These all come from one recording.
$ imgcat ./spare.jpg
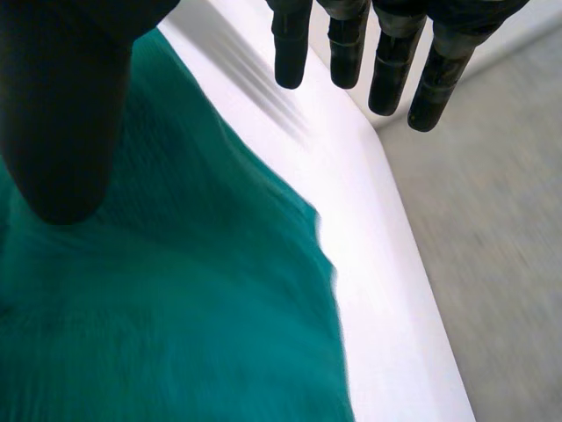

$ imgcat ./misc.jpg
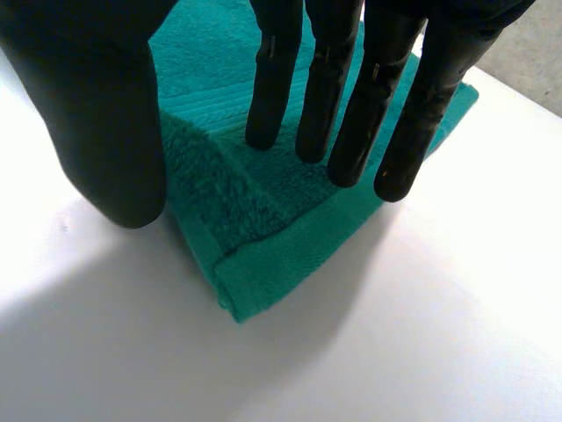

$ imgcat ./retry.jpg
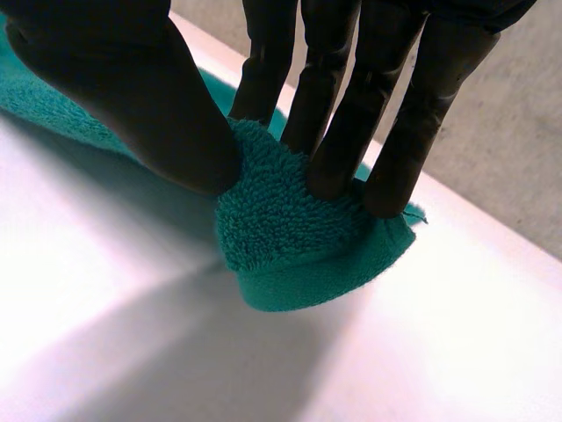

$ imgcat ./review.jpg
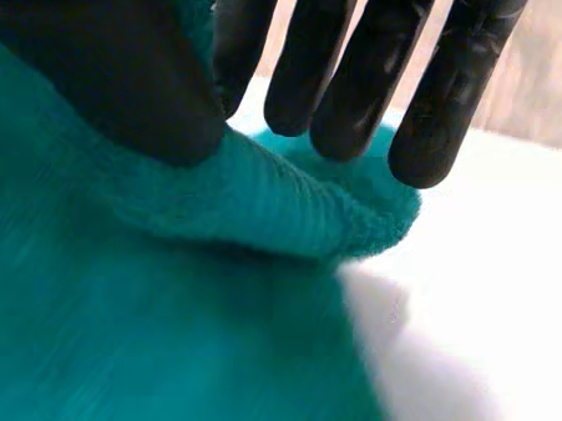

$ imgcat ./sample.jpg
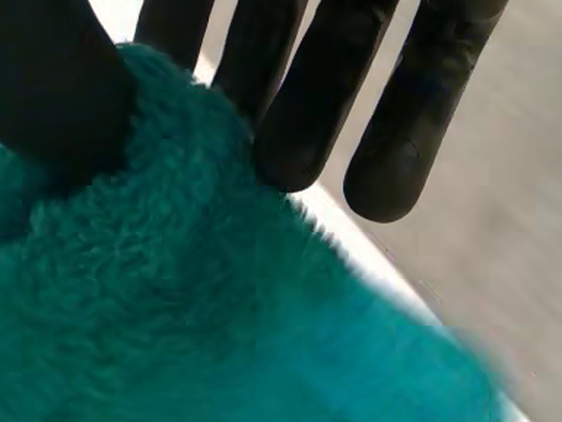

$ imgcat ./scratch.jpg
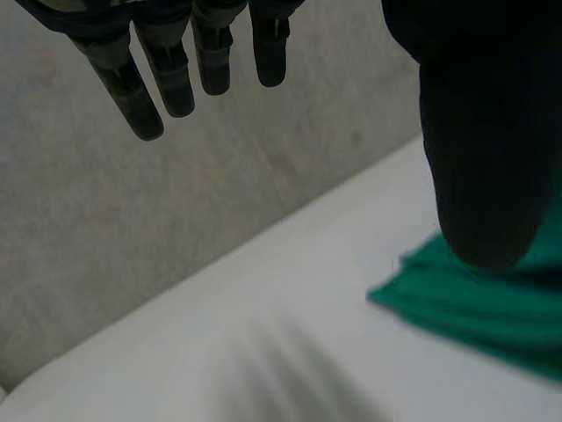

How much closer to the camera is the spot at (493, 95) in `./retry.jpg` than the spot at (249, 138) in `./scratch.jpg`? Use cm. 12 cm
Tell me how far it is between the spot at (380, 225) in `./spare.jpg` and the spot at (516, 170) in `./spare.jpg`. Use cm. roughly 29 cm
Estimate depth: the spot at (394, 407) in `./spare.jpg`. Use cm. roughly 29 cm
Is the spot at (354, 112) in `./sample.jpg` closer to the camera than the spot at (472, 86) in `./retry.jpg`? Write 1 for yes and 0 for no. 0
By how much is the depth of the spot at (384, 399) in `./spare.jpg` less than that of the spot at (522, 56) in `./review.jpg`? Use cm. 24 cm
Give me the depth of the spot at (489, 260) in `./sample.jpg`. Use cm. roughly 59 cm
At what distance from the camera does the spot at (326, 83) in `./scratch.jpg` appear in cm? roughly 71 cm
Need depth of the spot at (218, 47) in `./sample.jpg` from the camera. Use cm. roughly 80 cm
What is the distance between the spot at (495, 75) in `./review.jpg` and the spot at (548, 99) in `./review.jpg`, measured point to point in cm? roughly 6 cm
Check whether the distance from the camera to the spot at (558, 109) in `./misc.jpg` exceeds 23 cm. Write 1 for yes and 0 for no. 1
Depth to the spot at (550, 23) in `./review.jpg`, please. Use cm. roughly 49 cm
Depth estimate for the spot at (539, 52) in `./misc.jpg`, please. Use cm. roughly 51 cm
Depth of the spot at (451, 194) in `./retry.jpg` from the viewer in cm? roughly 58 cm
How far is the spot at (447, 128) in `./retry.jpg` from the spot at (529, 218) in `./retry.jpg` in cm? roughly 20 cm
